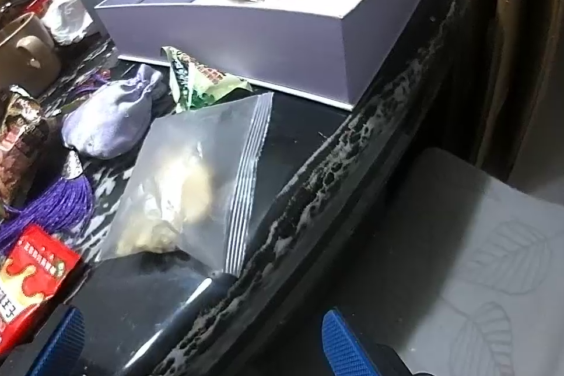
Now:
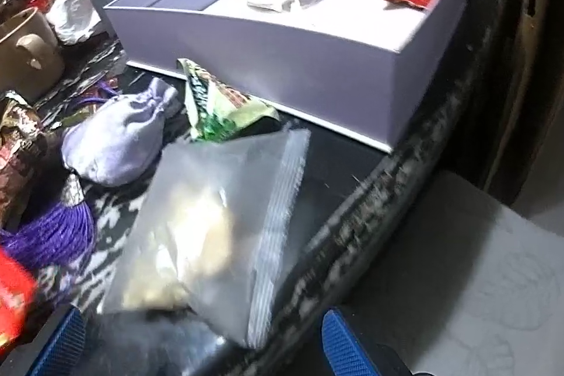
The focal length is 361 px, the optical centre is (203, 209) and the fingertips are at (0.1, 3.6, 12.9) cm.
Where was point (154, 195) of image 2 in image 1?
[142, 157]
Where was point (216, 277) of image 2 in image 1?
[199, 222]
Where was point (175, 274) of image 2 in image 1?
[160, 214]
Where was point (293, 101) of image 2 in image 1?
[266, 76]
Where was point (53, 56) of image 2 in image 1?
[50, 57]
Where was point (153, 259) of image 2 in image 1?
[142, 206]
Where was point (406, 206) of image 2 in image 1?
[379, 167]
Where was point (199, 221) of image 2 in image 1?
[181, 173]
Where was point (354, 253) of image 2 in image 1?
[323, 197]
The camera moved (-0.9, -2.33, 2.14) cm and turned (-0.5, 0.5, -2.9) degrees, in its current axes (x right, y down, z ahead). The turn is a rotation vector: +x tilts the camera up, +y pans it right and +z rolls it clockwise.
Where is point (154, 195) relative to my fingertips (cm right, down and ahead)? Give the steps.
Match in image 1: (142, 157)
Lens distortion: small
Without the rotation = (142, 157) rotated by (0.5, -0.5, 2.9) degrees = (141, 151)
Parallax in y = 151 - 195 = -44 px
Pixels from centre = 151 - 209 = -58 px
Depth = (focal length * move down - pixels from centre * move ahead) / parallax = (361 * (-2.33) - (-58) * 2.14) / (-44) = (-841.13 - (-124.12)) / (-44) = -717.01 / (-44) = 16.3 cm
Right of the camera = (x - centre x) * depth / focal length = (154 - 203) * 16.3 / 361 = -2.2 cm
Down from the camera = (y - centre y) * depth / focal length = (195 - 209) * 16.3 / 361 = -0.6 cm
Offset = (right, down, depth) - fingertips = (-2.2, -0.6, 16.3) - (0.1, 3.6, 12.9) = (-2.3, -4.2, 3.4) cm
Between the fingers? no
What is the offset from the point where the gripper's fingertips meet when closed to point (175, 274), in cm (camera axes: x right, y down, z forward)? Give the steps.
Match in image 1: (160, 214)
Lens distortion: small
Without the rotation = (160, 214) rotated by (0.5, -0.5, 2.9) degrees = (157, 209)
Parallax in y = 209 - 274 = -65 px
Pixels from centre = 209 - 209 = 0 px
Depth = (focal length * move down - pixels from centre * move ahead) / parallax = (361 * (-2.33) - 0 * 2.14) / (-65) = (-841.13 - 0) / (-65) = -841.13 / (-65) = 12.9 cm
Right of the camera = (x - centre x) * depth / focal length = (175 - 203) * 12.9 / 361 = -1.0 cm
Down from the camera = (y - centre y) * depth / focal length = (274 - 209) * 12.9 / 361 = 2.3 cm
Offset = (right, down, depth) - fingertips = (-1.0, 2.3, 12.9) - (0.1, 3.6, 12.9) = (-1.1, -1.3, 0.0) cm
Between the fingers? maybe
